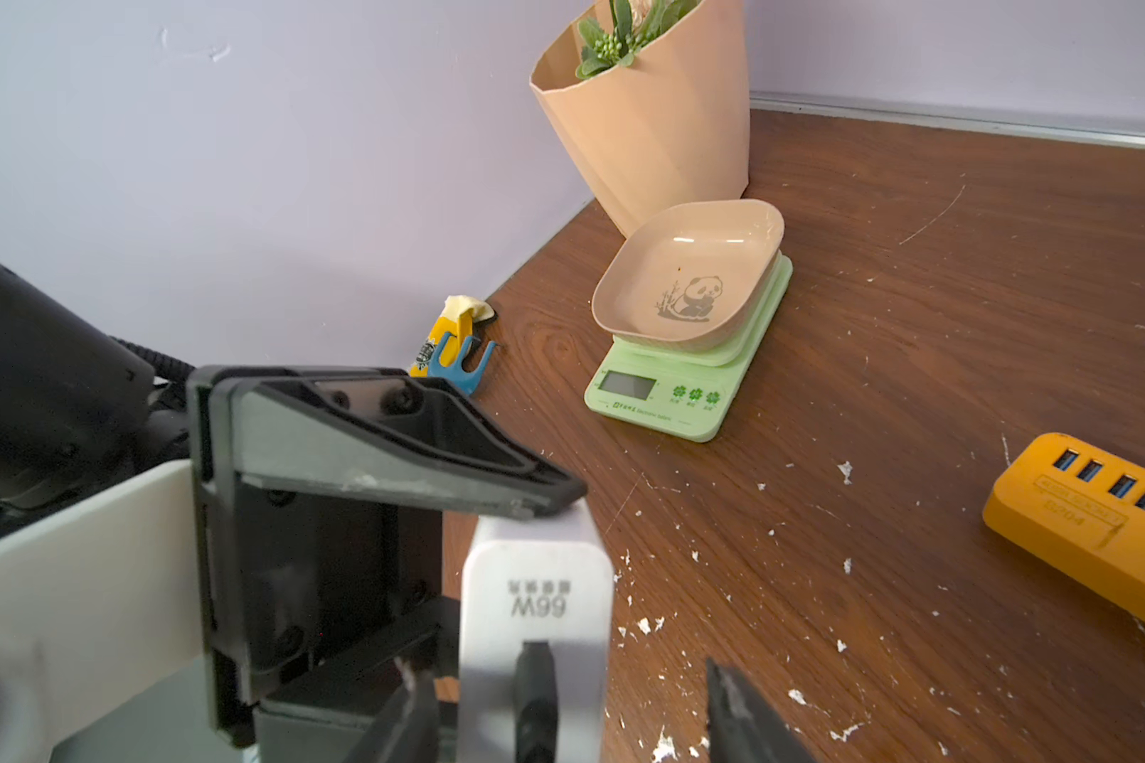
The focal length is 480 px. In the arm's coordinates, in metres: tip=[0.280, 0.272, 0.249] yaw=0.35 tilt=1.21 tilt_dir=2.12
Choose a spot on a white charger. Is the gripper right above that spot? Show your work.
White charger: pixel (537, 567)
Where the gripper would land: (561, 702)
Gap right in the picture ≈ 0.006 m (as if seen from straight overhead; perspective puts the point's pixel left of the landing spot)
Gap up in the picture ≈ 0.017 m
Picture right, in the arm's axes = (cos(yaw), sin(yaw)) = (cos(0.35), sin(0.35)) = (0.939, 0.343)
Picture up, in the arm's axes = (-sin(yaw), cos(yaw)) = (-0.343, 0.939)
Move = gap right * picture right + gap up * picture up = 0.006 * (0.939, 0.343) + 0.017 * (-0.343, 0.939) = (0.000, 0.018) m
New position = tip + move = (0.280, 0.272) + (0.000, 0.018) = (0.280, 0.290) m
Length of the move = sqrt(0.000^2 + 0.018^2) = 0.018 m
Lined up (within 0.02 m)? 0.018 < 0.02, so yes
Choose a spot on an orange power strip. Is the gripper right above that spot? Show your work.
Orange power strip: pixel (1096, 513)
Where the gripper would land: (561, 702)
Gap right in the picture ≈ 0.181 m
Gap up in the picture ≈ 0.096 m
Picture right, in the arm's axes = (cos(yaw), sin(yaw)) = (cos(0.35), sin(0.35)) = (0.939, 0.343)
Picture up, in the arm's axes = (-sin(yaw), cos(yaw)) = (-0.343, 0.939)
Move = gap right * picture right + gap up * picture up = 0.181 * (0.939, 0.343) + 0.096 * (-0.343, 0.939) = (0.137, 0.152) m
New position = tip + move = (0.280, 0.272) + (0.137, 0.152) = (0.417, 0.424) m
Length of the move = sqrt(0.137^2 + 0.152^2) = 0.205 m
Lined up (within 0.02 m)? 0.205 >= 0.02, so no
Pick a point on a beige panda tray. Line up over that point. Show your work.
Beige panda tray: pixel (679, 289)
Where the gripper would land: (561, 702)
Gap right in the picture ≈ 0.024 m
Gap up in the picture ≈ 0.344 m
Picture right, in the arm's axes = (cos(yaw), sin(yaw)) = (cos(0.35), sin(0.35)) = (0.939, 0.343)
Picture up, in the arm's axes = (-sin(yaw), cos(yaw)) = (-0.343, 0.939)
Move = gap right * picture right + gap up * picture up = 0.024 * (0.939, 0.343) + 0.344 * (-0.343, 0.939) = (-0.095, 0.331) m
New position = tip + move = (0.280, 0.272) + (-0.095, 0.331) = (0.185, 0.603) m
Length of the move = sqrt((-0.095)^2 + 0.331^2) = 0.344 m
Lined up before moving (within 0.02 m)? 0.344 >= 0.02, so no
